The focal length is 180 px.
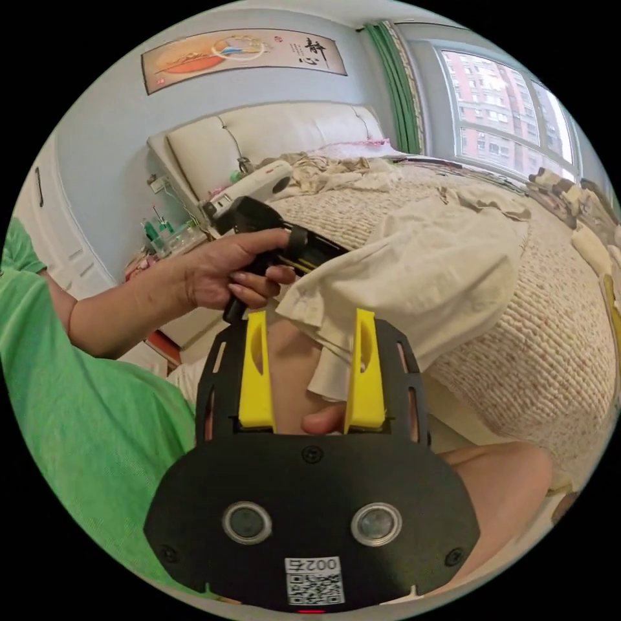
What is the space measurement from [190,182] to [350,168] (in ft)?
3.455

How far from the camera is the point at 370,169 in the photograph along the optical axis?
58.4cm

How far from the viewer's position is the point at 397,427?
0.056 metres

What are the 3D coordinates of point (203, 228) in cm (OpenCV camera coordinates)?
(-68.4, -54.0, 94.2)

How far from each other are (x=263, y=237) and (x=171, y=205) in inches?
57.52

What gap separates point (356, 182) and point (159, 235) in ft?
3.968

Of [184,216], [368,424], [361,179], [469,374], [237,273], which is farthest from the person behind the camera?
[184,216]

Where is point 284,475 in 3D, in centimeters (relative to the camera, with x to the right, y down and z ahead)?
(-0.8, 4.5, 3.9)

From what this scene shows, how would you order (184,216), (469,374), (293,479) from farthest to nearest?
(184,216) > (469,374) > (293,479)

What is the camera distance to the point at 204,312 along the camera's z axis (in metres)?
1.173

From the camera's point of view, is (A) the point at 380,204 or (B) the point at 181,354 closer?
(A) the point at 380,204

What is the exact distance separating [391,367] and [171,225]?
5.329 ft

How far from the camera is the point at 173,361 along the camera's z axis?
102.0 cm

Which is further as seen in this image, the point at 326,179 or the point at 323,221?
the point at 326,179

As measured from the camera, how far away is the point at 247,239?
6.66 inches

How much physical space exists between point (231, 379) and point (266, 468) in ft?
0.137

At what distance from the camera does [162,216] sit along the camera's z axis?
3.121ft

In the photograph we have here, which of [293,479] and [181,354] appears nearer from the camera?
[293,479]

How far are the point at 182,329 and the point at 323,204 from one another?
4.056 feet

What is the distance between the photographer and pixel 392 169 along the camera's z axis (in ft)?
2.006

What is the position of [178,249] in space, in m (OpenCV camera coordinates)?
(-0.784, -0.385, 0.853)

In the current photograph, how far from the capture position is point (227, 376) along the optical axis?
2.87 inches

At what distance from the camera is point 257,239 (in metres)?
0.170
